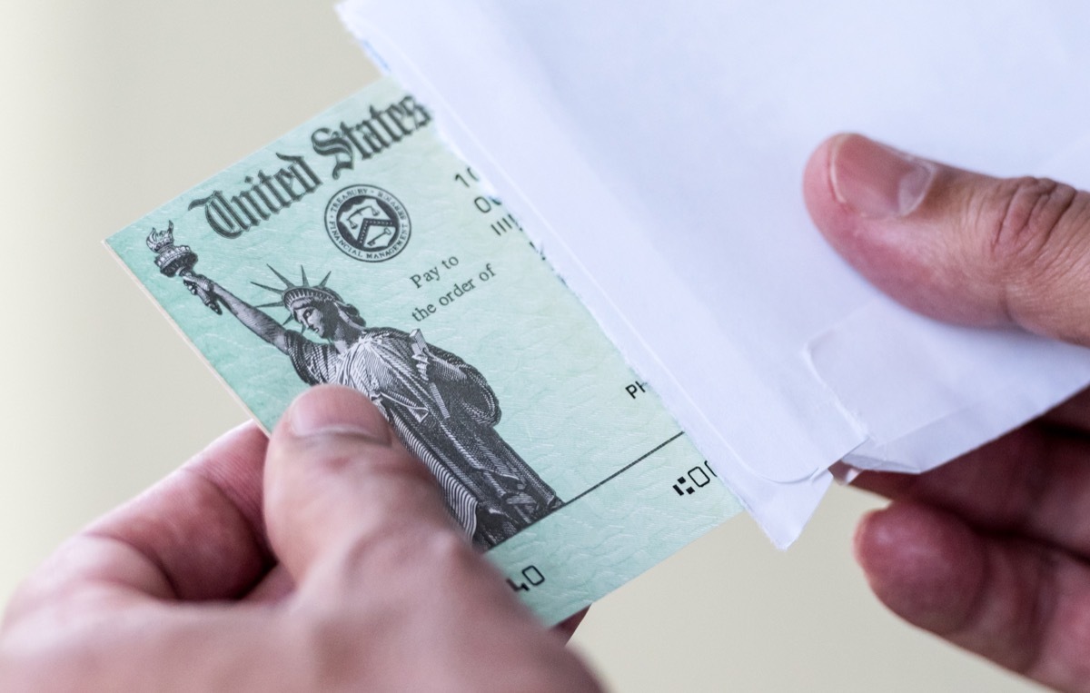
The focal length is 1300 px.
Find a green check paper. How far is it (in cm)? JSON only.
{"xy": [431, 340], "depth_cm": 18.4}
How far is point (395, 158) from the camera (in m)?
0.19
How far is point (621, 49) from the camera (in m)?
0.20
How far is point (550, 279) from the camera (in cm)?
18.7
